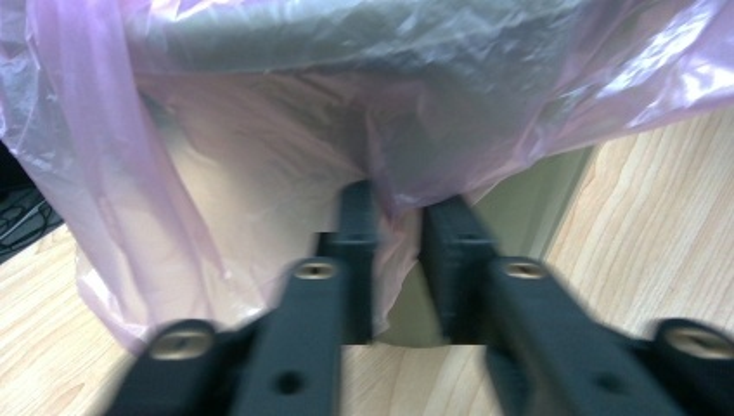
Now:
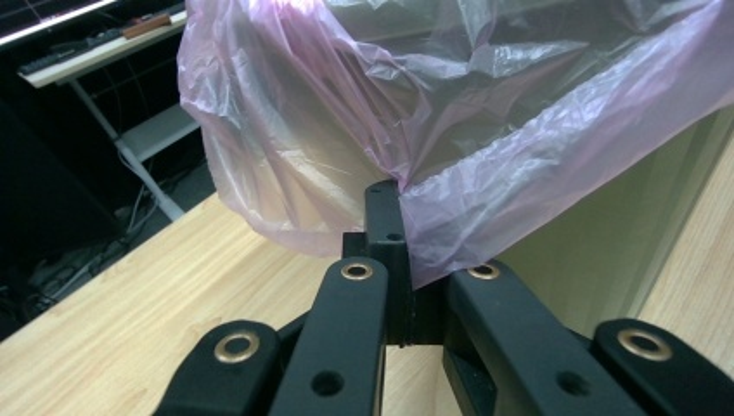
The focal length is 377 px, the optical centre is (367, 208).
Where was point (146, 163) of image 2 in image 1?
hidden
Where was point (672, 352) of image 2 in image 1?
on the gripper
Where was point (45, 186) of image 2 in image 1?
out of view
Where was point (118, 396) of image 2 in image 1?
[51, 390]
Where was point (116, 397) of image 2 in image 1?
[49, 392]
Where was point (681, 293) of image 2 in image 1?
[643, 315]
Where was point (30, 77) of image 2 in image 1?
out of view
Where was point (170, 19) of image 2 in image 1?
out of view
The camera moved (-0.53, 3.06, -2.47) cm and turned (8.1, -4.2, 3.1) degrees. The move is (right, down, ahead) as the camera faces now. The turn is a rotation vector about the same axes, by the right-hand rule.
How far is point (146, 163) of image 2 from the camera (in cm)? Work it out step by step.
Same point in image 1: hidden, so can't triangulate
Estimated depth ≈ 185.5 cm
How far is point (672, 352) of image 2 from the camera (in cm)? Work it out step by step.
Same point in image 1: it moves with the camera, so can't triangulate
Estimated depth ≈ 5.6 cm
